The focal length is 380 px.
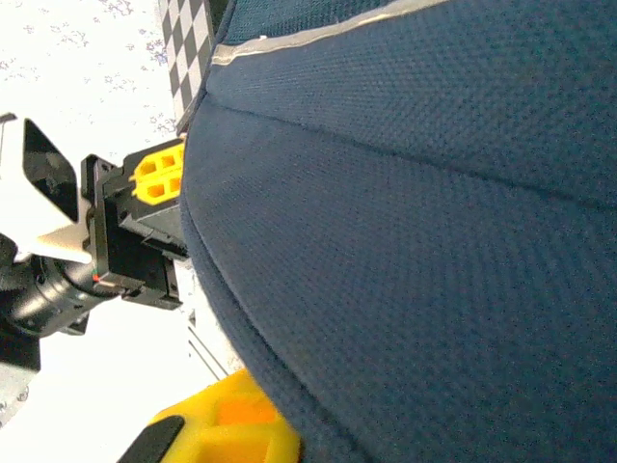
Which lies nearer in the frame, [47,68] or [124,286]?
[124,286]

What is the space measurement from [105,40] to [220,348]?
51.5cm

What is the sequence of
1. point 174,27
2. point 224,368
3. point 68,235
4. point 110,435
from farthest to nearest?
point 110,435 > point 224,368 > point 174,27 > point 68,235

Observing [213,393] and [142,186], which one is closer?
[213,393]

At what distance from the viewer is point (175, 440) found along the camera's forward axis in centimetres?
5.7

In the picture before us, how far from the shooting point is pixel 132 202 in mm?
214

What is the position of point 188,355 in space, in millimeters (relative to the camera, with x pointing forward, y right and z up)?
(759, -246, -250)

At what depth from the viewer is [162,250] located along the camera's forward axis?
0.785 feet

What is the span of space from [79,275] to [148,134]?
18.30 inches

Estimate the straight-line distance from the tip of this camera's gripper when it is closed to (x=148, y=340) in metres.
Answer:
0.706

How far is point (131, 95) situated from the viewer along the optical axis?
2.004 feet

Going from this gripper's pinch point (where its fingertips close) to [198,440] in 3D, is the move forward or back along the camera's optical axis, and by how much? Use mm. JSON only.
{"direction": "back", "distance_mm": 36}

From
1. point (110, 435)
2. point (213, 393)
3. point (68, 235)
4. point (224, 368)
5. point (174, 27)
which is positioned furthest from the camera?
point (110, 435)

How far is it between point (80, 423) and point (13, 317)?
54.4 cm

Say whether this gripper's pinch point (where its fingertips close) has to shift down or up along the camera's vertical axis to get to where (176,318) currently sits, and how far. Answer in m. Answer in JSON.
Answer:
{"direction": "down", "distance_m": 0.133}

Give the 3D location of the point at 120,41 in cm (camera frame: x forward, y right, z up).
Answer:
(58.9, -29.8, 30.0)

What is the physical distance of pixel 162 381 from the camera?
0.739m

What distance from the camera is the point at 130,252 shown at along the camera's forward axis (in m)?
0.216

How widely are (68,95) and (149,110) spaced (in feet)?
0.380

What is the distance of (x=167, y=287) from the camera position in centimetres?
23.8

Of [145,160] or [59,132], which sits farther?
[59,132]

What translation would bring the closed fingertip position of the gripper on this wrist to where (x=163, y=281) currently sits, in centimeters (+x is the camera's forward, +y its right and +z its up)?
(14.1, -9.3, 0.5)

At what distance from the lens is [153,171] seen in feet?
0.736

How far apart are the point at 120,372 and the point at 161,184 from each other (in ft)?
2.014

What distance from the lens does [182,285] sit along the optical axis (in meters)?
0.729

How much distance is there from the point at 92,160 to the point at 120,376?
1.903ft

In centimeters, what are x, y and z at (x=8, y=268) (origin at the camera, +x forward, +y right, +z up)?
(23.3, -18.9, -2.3)
